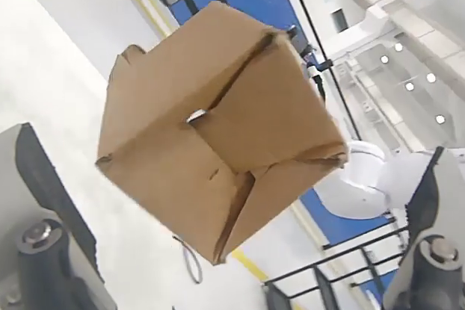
<question>How wide should I open the fingers to get around the carton at (x=217, y=132)? Reply in plain English.</question>
<answer>I'd estimate 8.6 cm.</answer>
<question>For this image, determine the depth of the carton at (x=217, y=132). Reply in plain English.</question>
<answer>Estimated at 15.3 cm.</answer>
